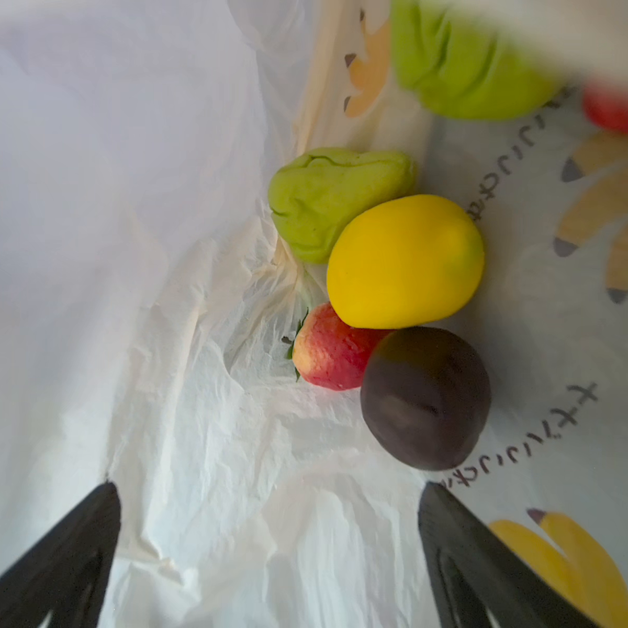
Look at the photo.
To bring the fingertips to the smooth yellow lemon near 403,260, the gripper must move 6 centimeters right, 3 centimeters up and 9 centimeters forward.
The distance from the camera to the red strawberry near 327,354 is 19 centimeters.
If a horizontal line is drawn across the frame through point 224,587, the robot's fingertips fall above it.
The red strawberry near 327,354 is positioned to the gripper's right.
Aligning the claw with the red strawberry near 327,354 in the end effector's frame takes 3 centimeters right and 2 centimeters down.
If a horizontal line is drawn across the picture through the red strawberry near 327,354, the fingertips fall below it.
